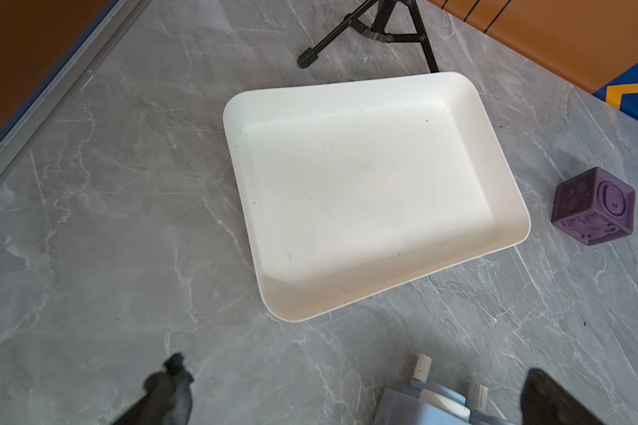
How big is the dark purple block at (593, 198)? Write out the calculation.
Actual size ≈ 8.8 cm
Endpoints: (591, 245), (596, 166)
Size in pixels = √((596 − 591)² + (245 − 166)²) = 79 px
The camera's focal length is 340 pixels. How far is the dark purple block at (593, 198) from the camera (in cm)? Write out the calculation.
Distance = focal length × actual size / size in pixels = 340 × 8.8 / 79 = 37.9 cm
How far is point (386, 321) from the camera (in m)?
0.312
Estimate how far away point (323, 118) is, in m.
0.360
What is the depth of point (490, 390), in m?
0.321
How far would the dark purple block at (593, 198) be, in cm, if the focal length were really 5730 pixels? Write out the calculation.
Distance = focal length × actual size / size in pixels = 5730 × 8.8 / 79 = 638.3 cm
